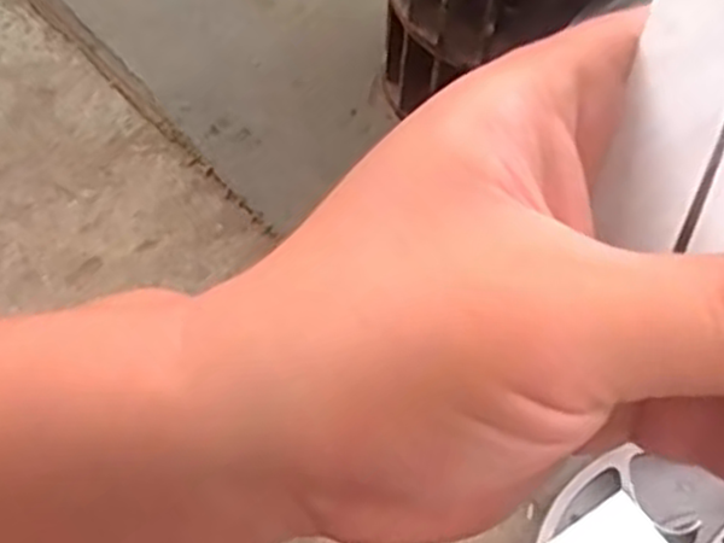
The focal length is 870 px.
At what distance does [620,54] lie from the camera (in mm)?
191

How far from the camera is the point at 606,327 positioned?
5.87 inches

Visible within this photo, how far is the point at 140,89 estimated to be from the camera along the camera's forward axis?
1096 mm

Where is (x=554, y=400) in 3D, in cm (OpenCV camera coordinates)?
(3.2, 2.1, 15.2)

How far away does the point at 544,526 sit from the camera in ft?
2.836

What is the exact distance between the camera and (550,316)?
0.149 meters

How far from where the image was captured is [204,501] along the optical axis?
0.191 metres

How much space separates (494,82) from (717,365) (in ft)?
0.229

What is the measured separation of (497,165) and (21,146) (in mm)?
1046

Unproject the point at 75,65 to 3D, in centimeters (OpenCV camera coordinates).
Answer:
(-39.4, -28.3, 114.5)

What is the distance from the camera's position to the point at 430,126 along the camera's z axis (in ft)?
0.592

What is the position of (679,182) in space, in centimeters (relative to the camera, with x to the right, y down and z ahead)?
(6.5, -1.9, 18.7)

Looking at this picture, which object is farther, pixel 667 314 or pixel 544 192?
pixel 544 192

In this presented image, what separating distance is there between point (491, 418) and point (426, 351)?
1.5cm

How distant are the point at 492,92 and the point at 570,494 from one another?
0.761m

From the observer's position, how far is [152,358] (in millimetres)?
186

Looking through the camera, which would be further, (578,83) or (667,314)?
(578,83)

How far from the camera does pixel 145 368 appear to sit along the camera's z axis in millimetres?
186

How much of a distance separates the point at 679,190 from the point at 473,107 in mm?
46

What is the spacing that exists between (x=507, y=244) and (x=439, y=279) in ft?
0.044
